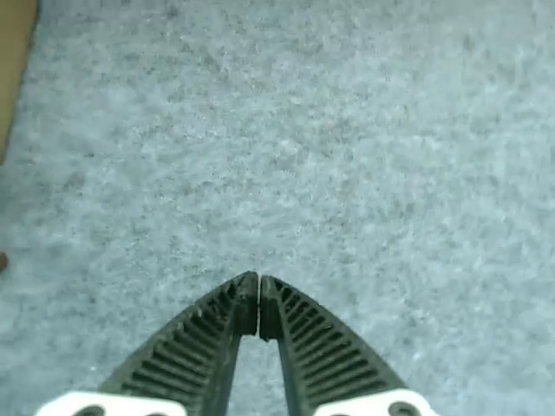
[request] Not the pixel distance, the real one: how far is the spot at [86, 333] from the tabletop at [346, 129], in centimetres? Leave out the unit.
[reply] 14.4
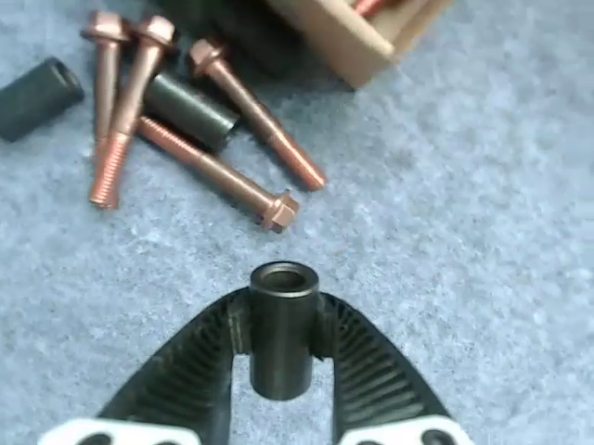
[request] Not the pixel distance, the real one: how far is the spot at [275, 95] from the grey carpet at [464, 185], in centimetres? Leave out the unit.
[reply] 9.1
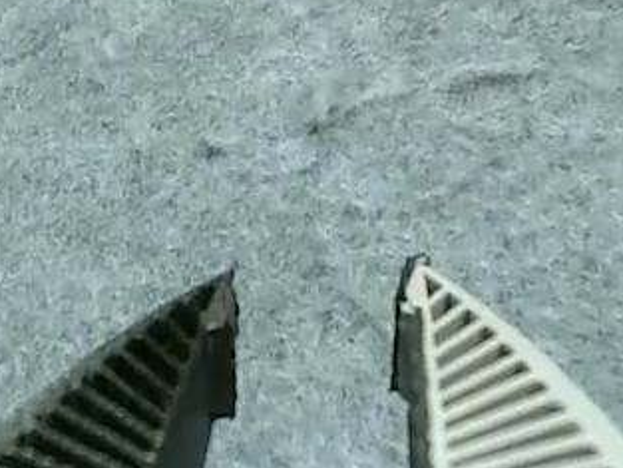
[request] Not the pixel distance, the real one: how far is the spot at [602, 38] from the spot at [38, 419], in centimetres? Leave out the unit.
[reply] 13.7
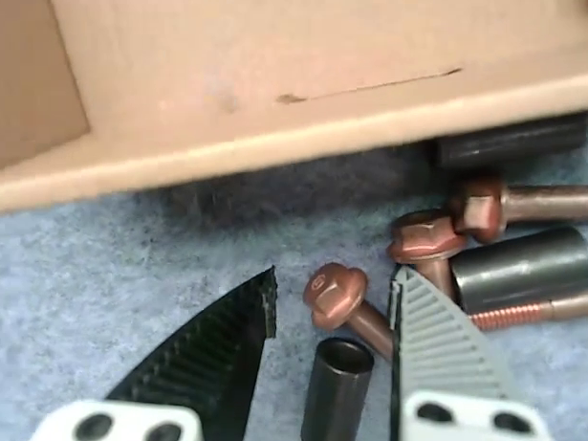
[request] Not the pixel distance, the real one: how far is the black sleeve at [337, 394] from the copper bolt at [341, 303], in centimetres? Leave out the unit.
[reply] 3.1
